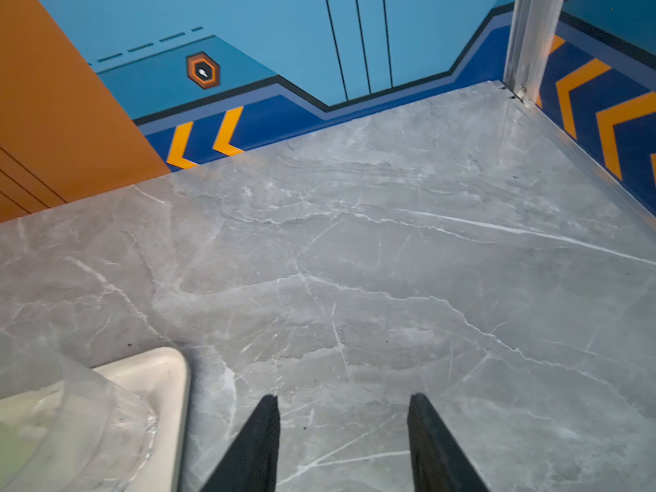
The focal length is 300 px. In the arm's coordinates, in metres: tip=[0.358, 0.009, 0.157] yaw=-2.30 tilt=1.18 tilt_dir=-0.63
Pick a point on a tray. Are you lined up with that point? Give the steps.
Tray: pixel (177, 396)
Going straight down, the gripper lands at: (392, 461)
Offset right in the image ≈ -0.172 m
Offset up in the image ≈ 0.046 m
Image right, in the arm's axes = (cos(yaw), sin(yaw)) = (cos(-2.30), sin(-2.30)) = (-0.666, -0.746)
Image up, in the arm's axes = (-sin(yaw), cos(yaw)) = (0.746, -0.666)
Move = offset right × image right + offset up × image up = -0.172 × (-0.666, -0.746) + 0.046 × (0.746, -0.666) = (0.149, 0.098) m
New position = tip + move = (0.358, 0.009) + (0.149, 0.098) = (0.507, 0.107) m
Length of the move = √(0.149² + 0.098²) = 0.178 m
Lined up (within 0.02 m)? 0.178 ≥ 0.02, so no
